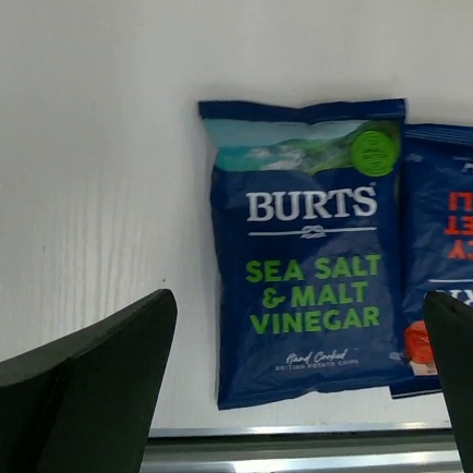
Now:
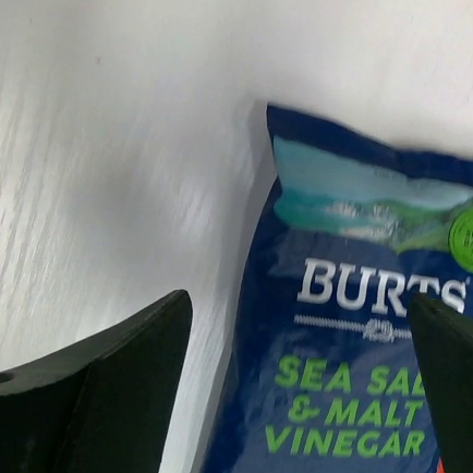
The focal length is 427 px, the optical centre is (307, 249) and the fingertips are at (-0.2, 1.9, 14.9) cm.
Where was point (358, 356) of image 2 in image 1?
[302, 253]
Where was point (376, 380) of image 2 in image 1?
[321, 268]
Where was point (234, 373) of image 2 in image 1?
[220, 280]
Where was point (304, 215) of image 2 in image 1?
[235, 162]
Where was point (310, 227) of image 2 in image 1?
[239, 170]
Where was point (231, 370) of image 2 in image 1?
[219, 278]
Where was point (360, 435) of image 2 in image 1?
[323, 313]
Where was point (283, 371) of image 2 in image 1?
[250, 271]
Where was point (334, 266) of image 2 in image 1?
[268, 194]
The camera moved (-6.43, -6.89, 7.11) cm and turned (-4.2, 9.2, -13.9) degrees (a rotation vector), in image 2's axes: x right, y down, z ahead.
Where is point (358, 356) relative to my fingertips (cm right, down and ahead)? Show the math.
Same point in image 1: (302, 253)
Lens distortion: small
Without the rotation = (302, 253) rotated by (4.2, -9.2, 13.9) degrees = (236, 212)
Parallax in y = 212 − 356 = -144 px
Pixels from centre = 212 − 249 = -37 px
Depth = (focal length × move down − pixels from centre × move ahead) ÷ parallax = (427 × (-6.89) − (-37) × 7.11) ÷ (-144) = (-2942.03 − (-263.07)) ÷ (-144) = -2678.96 ÷ (-144) = 18.6 cm
Right of the camera = (x − centre x) × depth ÷ focal length = (358 − 307) × 18.6 ÷ 427 = 2.2 cm
Down from the camera = (y − centre y) × depth ÷ focal length = (356 − 249) × 18.6 ÷ 427 = 4.7 cm
Offset = (right, down, depth) − fingertips = (2.2, 4.7, 18.6) − (-0.2, 1.9, 14.9) = (2.4, 2.8, 3.7) cm
Between the fingers? no
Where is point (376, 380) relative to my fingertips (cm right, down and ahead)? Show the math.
Same point in image 1: (321, 268)
Lens distortion: small
Without the rotation = (321, 268) rotated by (4.2, -9.2, 13.9) degrees = (252, 231)
Parallax in y = 231 − 380 = -149 px
Pixels from centre = 231 − 249 = -18 px
Depth = (focal length × move down − pixels from centre × move ahead) ÷ parallax = (427 × (-6.89) − (-18) × 7.11) ÷ (-149) = (-2942.03 − (-127.98)) ÷ (-149) = -2814.05 ÷ (-149) = 18.9 cm
Right of the camera = (x − centre x) × depth ÷ focal length = (376 − 307) × 18.9 ÷ 427 = 3.1 cm
Down from the camera = (y − centre y) × depth ÷ focal length = (380 − 249) × 18.9 ÷ 427 = 5.8 cm
Offset = (right, down, depth) − fingertips = (3.1, 5.8, 18.9) − (-0.2, 1.9, 14.9) = (3.3, 3.9, 4.0) cm
Between the fingers? no
